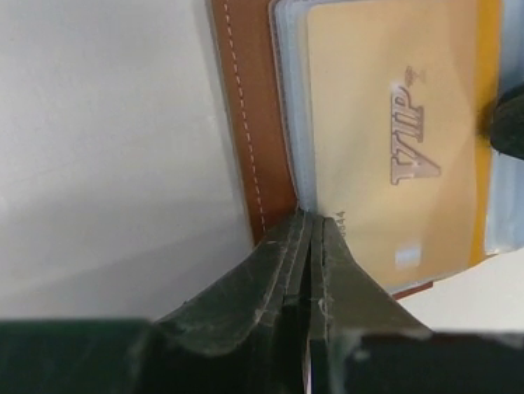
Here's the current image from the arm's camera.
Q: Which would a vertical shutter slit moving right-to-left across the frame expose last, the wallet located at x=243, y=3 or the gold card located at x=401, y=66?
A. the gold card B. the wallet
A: B
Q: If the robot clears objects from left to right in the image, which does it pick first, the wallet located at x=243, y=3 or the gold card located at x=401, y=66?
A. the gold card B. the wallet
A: B
